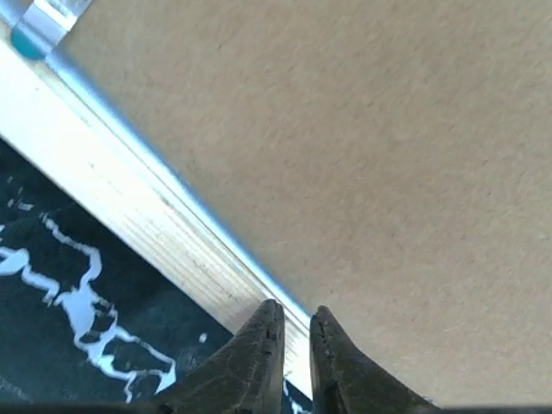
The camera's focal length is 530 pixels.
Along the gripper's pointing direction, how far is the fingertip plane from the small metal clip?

1.0 in

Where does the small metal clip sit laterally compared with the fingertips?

left by 2.2 in

